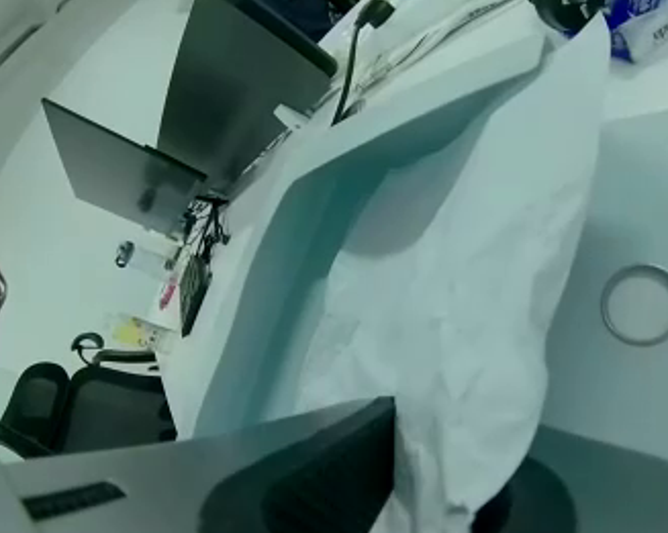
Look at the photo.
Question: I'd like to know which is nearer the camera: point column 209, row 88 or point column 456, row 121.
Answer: Point column 456, row 121

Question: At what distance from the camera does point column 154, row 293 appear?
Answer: 270.7 centimeters

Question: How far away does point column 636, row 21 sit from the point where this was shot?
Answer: 7.6 centimeters

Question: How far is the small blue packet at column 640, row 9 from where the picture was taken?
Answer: 7.4 centimeters

